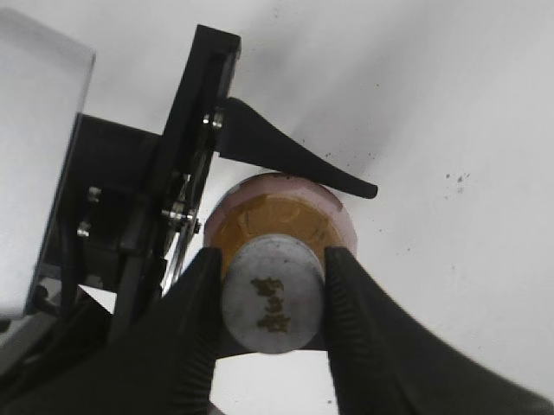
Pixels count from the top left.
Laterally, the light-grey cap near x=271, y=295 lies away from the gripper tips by 0.1 centimetres left.
